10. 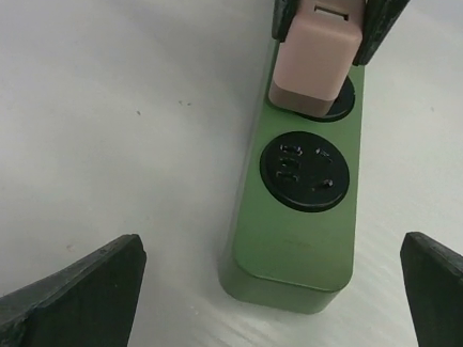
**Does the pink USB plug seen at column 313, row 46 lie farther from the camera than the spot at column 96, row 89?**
no

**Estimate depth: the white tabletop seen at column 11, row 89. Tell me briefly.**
Looks like 21.7cm.

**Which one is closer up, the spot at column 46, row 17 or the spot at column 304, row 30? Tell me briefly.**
The spot at column 304, row 30, it seems.

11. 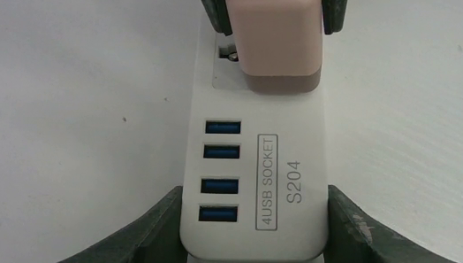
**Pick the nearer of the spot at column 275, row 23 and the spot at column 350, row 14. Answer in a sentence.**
I'd say the spot at column 275, row 23.

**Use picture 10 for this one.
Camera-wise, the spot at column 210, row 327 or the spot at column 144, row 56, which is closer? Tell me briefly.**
Going with the spot at column 210, row 327.

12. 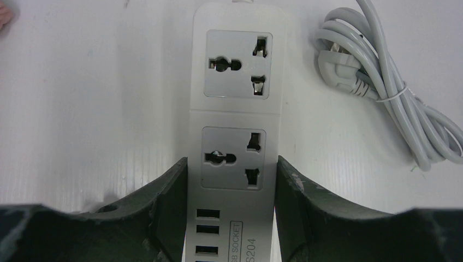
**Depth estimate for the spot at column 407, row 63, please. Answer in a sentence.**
It's roughly 23.6cm from the lens.

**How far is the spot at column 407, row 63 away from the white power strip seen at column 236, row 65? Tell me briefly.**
21.2cm

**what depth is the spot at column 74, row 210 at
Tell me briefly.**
Around 16.8cm.

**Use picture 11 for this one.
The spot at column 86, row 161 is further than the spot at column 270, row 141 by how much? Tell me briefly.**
By about 3.9cm.

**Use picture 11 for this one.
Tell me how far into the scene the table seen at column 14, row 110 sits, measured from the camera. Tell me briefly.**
Approximately 18.5cm.

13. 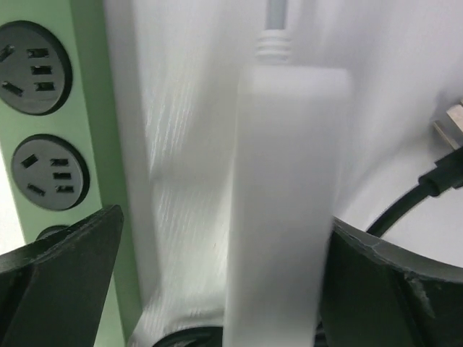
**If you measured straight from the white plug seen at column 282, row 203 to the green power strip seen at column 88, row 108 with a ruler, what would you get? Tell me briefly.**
Approximately 9.0cm.

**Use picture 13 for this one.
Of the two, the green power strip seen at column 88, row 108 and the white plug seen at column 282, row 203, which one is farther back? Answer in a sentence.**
That's the green power strip.

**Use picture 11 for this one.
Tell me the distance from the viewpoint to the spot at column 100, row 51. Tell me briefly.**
Somewhere near 19.5cm.

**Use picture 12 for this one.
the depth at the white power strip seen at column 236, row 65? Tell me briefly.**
Depth: 11.9cm.

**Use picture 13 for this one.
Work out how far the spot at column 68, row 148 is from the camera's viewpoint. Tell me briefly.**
13.2cm.

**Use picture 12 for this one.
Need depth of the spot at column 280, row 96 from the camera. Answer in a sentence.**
I'd say 12.1cm.

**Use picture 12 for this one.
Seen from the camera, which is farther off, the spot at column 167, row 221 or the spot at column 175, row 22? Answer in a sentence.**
That would be the spot at column 175, row 22.

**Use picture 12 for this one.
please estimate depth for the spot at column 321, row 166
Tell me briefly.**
Estimated at 20.8cm.

